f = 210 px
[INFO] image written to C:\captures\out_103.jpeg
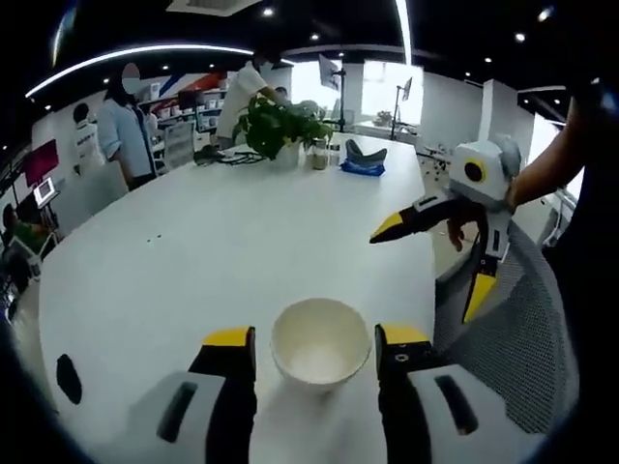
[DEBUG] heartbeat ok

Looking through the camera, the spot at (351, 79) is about 4.43 m away.
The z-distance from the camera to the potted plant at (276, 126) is 0.64 m.
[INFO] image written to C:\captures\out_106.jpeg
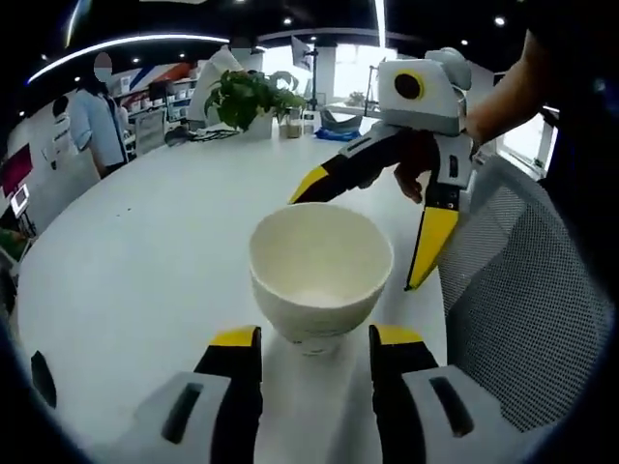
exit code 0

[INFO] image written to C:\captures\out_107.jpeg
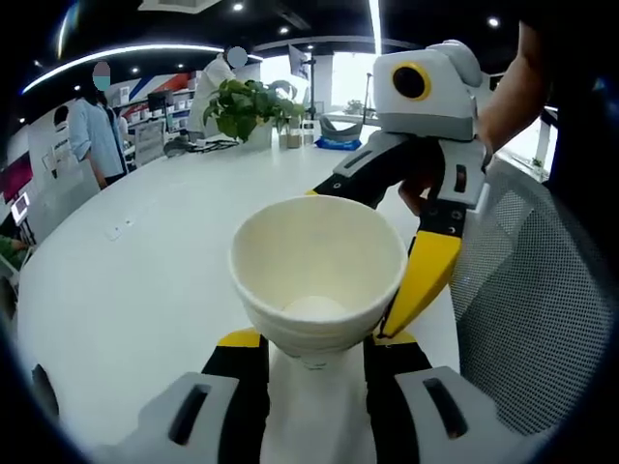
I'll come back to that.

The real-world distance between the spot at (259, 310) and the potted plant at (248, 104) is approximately 0.71 m.
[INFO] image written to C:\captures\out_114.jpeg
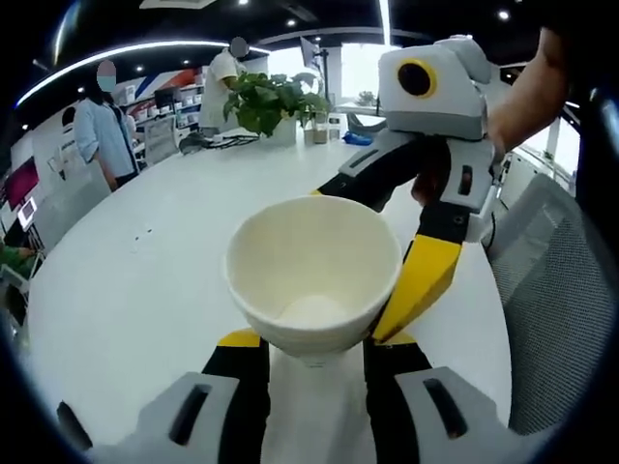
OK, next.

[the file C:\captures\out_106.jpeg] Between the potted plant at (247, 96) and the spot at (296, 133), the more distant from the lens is the spot at (296, 133).
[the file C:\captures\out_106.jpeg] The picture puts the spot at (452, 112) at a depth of 0.11 m.
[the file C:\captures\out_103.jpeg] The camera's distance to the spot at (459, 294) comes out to 0.27 m.
